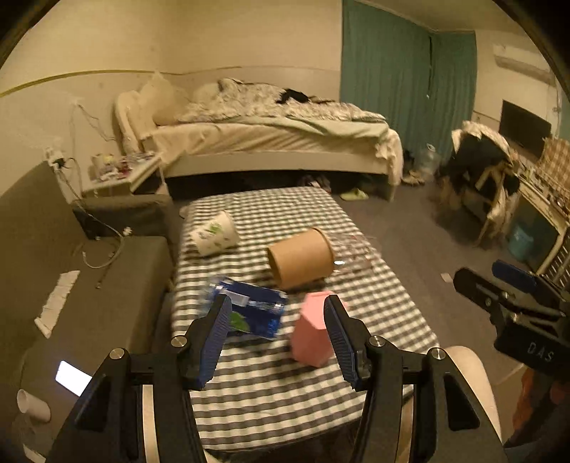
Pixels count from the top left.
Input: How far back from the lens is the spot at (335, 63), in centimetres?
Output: 205.0
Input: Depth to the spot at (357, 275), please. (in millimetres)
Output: 379
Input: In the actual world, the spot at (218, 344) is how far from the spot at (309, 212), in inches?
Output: 18.9
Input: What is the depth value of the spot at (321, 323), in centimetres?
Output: 20.7
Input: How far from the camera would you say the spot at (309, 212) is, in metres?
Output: 0.540
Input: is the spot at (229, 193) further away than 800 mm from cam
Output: yes
